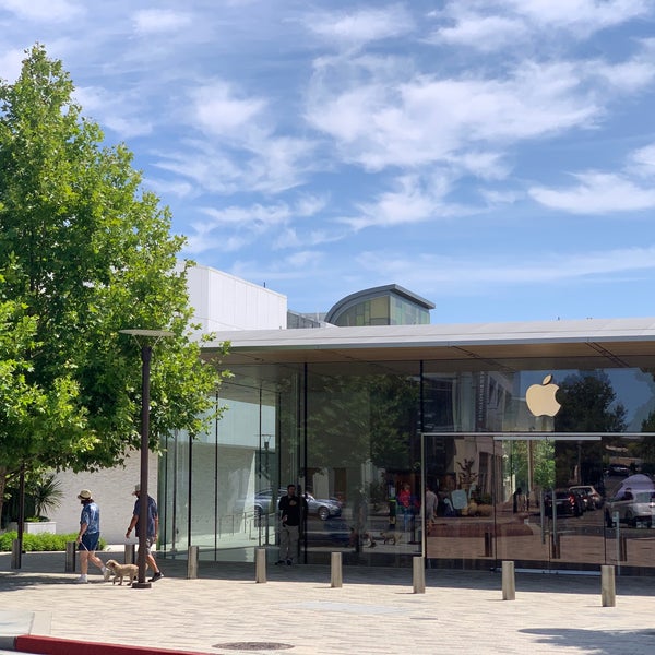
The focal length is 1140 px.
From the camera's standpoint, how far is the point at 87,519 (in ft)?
71.1

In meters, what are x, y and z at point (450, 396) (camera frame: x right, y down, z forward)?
(2.83, 1.60, 26.25)

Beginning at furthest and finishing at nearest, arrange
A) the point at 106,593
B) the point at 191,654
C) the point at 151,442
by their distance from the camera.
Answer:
the point at 151,442, the point at 106,593, the point at 191,654

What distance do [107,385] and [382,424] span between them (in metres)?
7.85

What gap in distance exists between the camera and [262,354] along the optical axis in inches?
1000

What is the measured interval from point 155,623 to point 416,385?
41.6 feet

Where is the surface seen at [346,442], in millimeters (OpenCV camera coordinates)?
(457, 2756, 27281)

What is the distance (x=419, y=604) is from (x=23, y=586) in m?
7.58

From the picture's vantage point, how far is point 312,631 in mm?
14281

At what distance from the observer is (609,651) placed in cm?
1265

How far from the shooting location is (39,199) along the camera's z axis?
21.9 m

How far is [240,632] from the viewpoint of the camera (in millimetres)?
14203

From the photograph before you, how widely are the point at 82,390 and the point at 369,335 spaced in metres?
6.07

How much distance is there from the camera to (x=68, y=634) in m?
13.9

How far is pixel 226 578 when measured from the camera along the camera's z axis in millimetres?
23531

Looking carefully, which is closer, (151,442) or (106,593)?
(106,593)

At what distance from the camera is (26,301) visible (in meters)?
21.6

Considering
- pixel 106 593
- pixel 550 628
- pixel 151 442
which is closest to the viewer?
pixel 550 628

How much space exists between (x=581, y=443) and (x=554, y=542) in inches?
88.0

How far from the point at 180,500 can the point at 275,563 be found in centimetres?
334

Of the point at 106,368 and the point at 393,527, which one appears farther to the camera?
the point at 393,527

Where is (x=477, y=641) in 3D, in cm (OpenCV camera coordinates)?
(176, 369, 1341)
